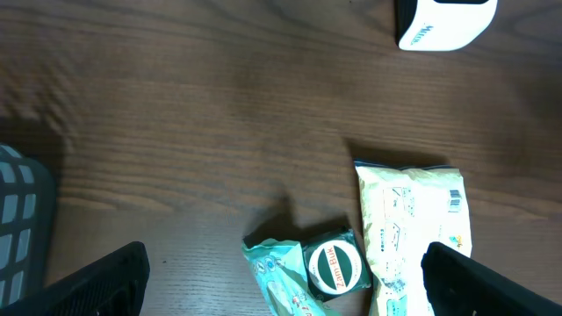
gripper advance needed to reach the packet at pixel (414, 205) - 0.16 meters.
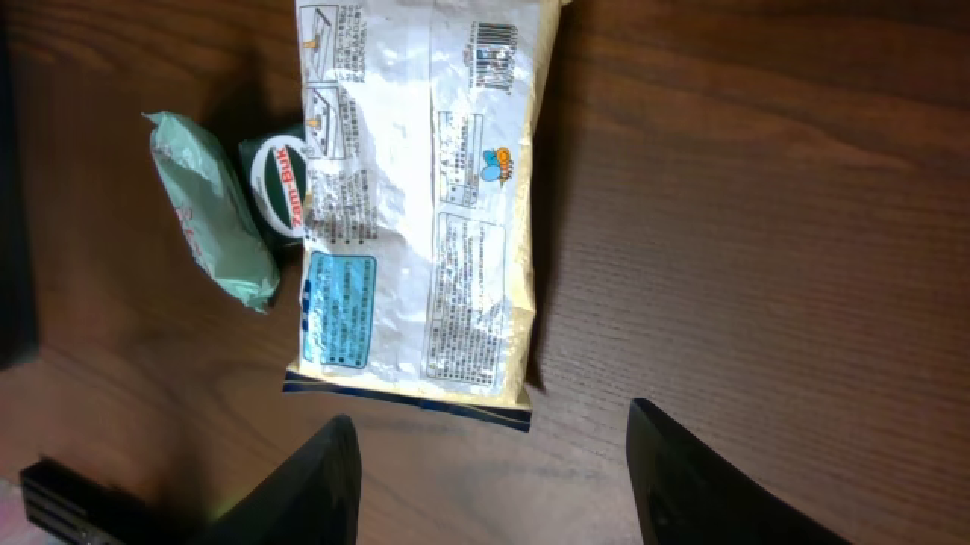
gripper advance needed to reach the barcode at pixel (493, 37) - 0.14 meters.
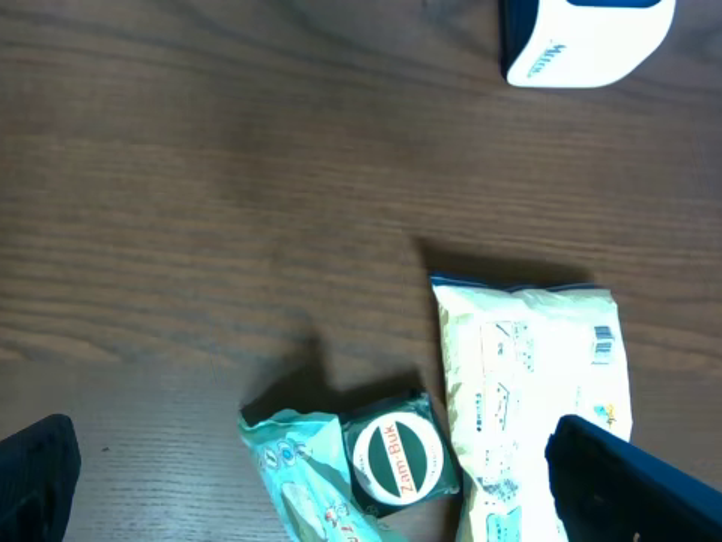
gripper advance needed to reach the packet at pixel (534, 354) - 0.16 meters.
